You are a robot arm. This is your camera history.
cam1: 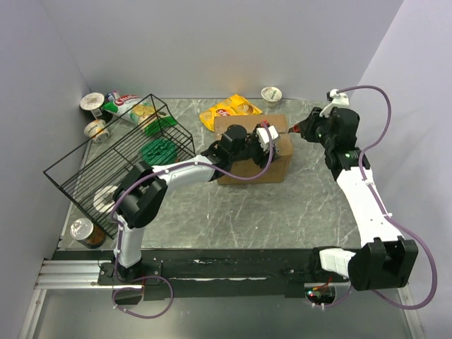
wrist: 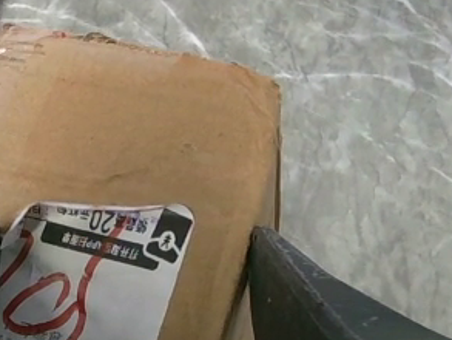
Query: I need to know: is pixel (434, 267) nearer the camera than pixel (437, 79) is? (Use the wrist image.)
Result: Yes
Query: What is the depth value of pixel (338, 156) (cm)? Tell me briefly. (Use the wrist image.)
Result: The z-distance from the camera to pixel (338, 156) is 36.9 cm.
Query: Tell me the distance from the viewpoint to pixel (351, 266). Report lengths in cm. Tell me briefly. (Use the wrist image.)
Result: The image puts pixel (351, 266) at a depth of 33.6 cm.
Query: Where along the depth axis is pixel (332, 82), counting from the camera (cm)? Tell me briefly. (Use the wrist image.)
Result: Pixel (332, 82) is at a depth of 39.5 cm.
